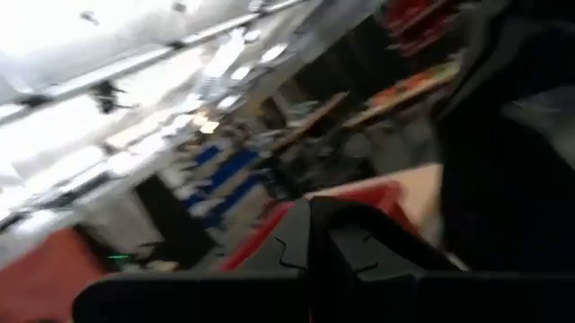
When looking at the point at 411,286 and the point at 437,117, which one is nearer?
the point at 411,286

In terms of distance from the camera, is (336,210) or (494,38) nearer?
(336,210)

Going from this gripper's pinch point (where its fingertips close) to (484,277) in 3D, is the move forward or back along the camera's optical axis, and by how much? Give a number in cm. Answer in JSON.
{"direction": "back", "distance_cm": 7.4}

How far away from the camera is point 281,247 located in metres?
0.069

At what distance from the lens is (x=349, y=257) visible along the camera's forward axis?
65 mm

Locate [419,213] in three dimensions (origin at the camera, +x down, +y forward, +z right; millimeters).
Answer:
(128, 755, 338)

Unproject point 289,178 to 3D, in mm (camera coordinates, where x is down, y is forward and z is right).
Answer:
(188, 3683, 3)

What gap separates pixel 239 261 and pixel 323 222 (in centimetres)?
68.8

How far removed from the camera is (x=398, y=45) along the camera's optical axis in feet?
12.018

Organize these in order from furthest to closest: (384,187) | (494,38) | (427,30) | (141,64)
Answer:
(427,30), (141,64), (384,187), (494,38)

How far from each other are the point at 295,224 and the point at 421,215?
2.466 feet

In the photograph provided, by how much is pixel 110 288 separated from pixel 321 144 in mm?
3680

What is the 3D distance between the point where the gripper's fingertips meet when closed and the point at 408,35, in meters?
4.105

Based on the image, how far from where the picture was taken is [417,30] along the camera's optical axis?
3.522 m

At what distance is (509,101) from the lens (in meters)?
0.198

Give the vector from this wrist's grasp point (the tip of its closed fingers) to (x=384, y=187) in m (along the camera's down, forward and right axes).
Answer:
(0.022, 0.412, 0.160)

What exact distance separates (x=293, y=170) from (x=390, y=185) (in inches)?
126.94

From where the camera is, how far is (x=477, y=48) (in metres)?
0.204

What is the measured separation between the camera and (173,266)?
7.589 feet

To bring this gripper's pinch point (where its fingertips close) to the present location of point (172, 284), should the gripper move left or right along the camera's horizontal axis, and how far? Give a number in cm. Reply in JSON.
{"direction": "left", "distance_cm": 2.4}

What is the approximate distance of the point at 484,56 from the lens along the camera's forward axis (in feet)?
0.654

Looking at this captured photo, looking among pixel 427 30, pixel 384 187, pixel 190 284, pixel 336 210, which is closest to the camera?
pixel 190 284

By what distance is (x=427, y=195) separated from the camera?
80.5 cm

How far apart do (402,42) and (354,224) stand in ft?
13.536

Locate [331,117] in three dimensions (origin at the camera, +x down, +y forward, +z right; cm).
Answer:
(-62.2, 384.7, 54.9)

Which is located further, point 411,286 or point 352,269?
point 352,269

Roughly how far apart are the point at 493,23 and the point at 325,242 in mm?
206
